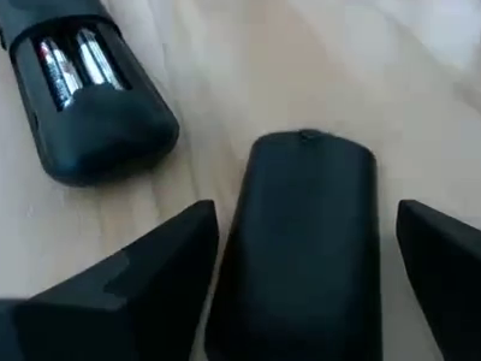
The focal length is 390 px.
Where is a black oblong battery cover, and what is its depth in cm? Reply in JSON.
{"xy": [296, 305], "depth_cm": 8.6}
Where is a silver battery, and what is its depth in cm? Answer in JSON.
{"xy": [64, 77], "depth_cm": 12.7}
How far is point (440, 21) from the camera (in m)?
0.190
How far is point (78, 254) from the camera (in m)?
0.102
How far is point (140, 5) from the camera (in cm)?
18.7
